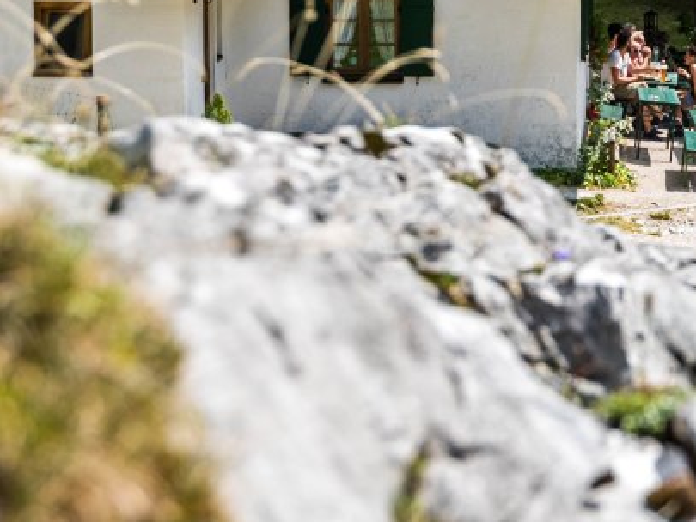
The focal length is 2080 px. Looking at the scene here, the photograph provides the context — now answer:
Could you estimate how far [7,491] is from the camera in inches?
146

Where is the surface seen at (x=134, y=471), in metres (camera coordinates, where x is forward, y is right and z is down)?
(3.98, -0.37, 0.38)

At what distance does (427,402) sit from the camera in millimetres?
5359

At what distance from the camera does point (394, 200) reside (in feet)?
22.6

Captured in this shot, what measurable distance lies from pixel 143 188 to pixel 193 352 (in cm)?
154

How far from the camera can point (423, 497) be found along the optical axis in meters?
5.08

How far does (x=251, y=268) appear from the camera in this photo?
5.09 meters

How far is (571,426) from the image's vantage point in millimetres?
5788

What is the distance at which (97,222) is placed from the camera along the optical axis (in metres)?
4.99

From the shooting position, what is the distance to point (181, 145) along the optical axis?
6378 mm

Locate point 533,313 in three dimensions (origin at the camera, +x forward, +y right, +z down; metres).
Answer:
(6.54, 0.58, 0.17)

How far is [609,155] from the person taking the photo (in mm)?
29829

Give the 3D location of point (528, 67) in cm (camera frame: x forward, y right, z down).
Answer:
(2816, 241, -260)
